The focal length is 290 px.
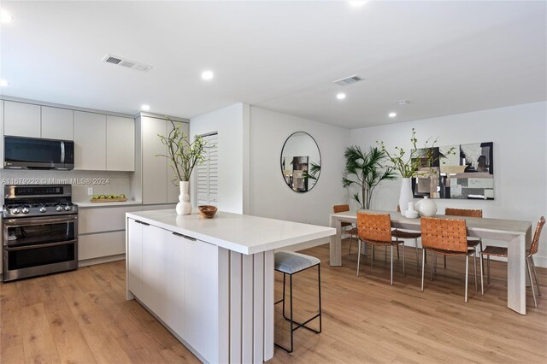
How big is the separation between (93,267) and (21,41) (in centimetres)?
310

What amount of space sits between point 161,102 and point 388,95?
10.5 ft

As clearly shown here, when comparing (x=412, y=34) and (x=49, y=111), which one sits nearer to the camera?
(x=412, y=34)

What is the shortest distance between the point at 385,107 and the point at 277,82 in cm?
206

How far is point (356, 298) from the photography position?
121 inches

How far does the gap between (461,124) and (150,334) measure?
541cm

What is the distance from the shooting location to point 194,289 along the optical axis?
198 centimetres

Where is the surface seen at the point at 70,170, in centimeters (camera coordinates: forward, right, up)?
(446, -314, 18)

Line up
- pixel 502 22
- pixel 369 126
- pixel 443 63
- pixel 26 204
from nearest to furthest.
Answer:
pixel 502 22, pixel 443 63, pixel 26 204, pixel 369 126

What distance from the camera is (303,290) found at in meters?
3.30

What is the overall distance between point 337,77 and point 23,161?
4.27 meters

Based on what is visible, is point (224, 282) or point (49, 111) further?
point (49, 111)

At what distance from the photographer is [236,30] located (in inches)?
87.7

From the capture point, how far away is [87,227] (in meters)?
4.21

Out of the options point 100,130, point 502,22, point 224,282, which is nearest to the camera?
point 224,282

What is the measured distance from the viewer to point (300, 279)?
11.9ft

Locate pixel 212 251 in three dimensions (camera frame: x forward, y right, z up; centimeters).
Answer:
(181, -38, -44)

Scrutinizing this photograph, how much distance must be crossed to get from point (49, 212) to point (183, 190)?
227cm

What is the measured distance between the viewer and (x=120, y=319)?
2.61 m

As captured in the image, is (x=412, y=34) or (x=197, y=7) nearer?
(x=197, y=7)

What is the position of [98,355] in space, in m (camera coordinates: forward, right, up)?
(2.06, -1.25, -1.24)

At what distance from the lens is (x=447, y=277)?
3764 mm

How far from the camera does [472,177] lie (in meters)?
4.82
